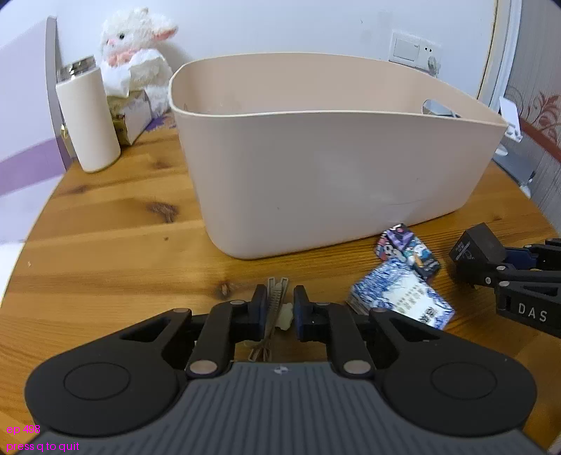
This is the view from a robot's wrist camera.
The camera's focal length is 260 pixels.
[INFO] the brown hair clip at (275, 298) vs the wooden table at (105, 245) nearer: brown hair clip
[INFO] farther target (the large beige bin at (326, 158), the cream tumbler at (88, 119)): cream tumbler
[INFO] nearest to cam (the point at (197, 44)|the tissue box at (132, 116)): tissue box at (132, 116)
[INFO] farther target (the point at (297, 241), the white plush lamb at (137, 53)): white plush lamb at (137, 53)
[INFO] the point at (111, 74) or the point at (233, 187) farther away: point at (111, 74)
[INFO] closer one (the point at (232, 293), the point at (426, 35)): point at (232, 293)
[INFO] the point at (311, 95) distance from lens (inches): 11.6
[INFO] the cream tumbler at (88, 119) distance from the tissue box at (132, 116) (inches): 3.7
